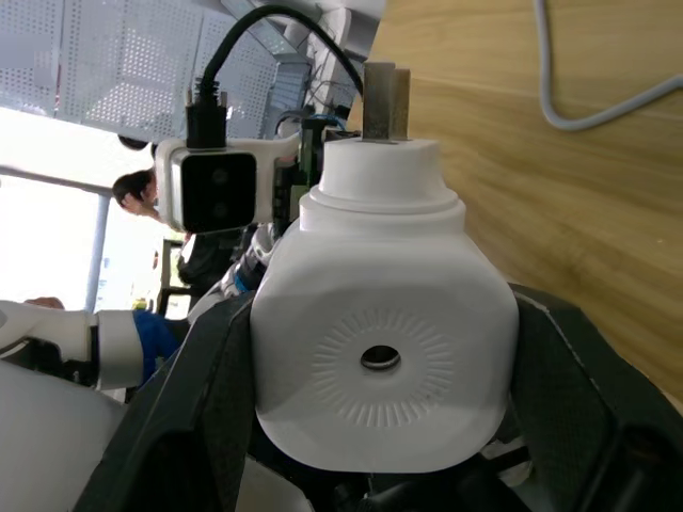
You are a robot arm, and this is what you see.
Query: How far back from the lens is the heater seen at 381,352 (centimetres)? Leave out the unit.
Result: 8.9
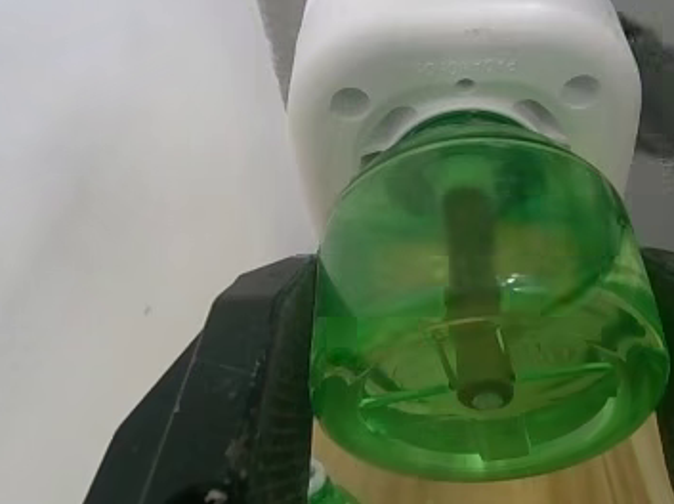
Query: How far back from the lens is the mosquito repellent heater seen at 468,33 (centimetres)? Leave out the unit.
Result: 9.9
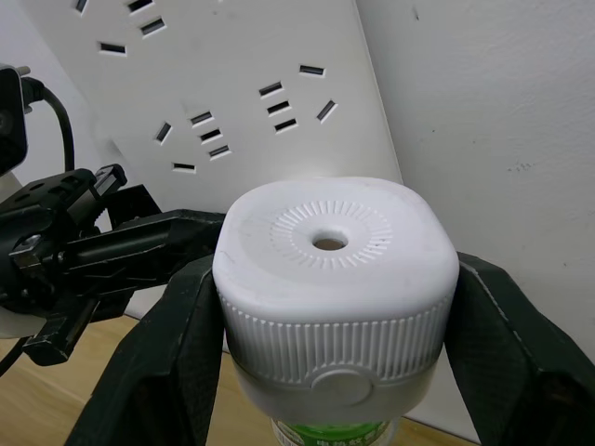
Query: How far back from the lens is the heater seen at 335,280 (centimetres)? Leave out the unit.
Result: 7.2
